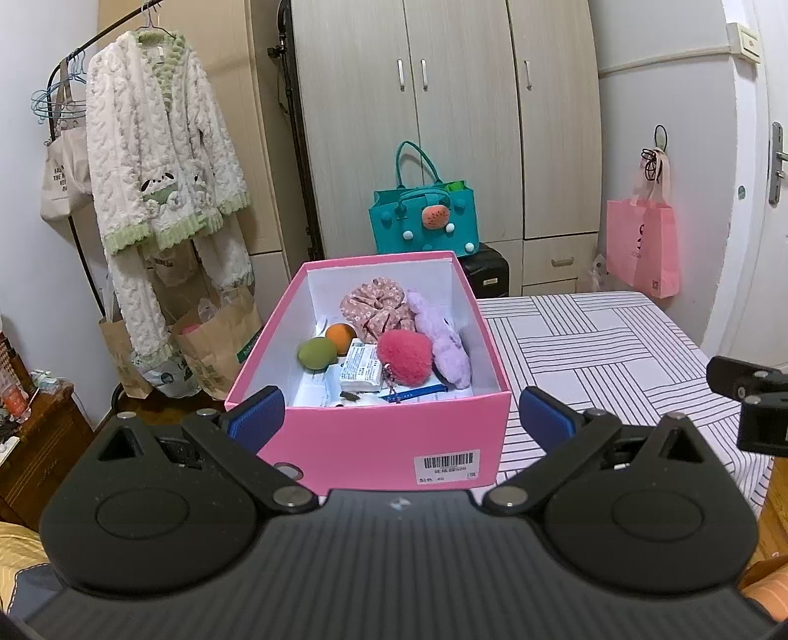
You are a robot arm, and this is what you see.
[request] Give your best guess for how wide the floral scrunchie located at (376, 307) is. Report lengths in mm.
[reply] Somewhere near 70mm.
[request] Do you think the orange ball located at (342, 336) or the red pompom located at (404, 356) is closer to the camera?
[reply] The red pompom is closest.
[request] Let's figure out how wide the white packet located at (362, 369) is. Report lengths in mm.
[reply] About 41mm across.
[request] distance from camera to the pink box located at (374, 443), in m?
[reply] Approximately 0.24m.
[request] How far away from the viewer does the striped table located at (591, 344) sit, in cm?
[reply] It's 43cm away.
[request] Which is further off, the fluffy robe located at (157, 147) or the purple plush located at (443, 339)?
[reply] The fluffy robe is the more distant one.
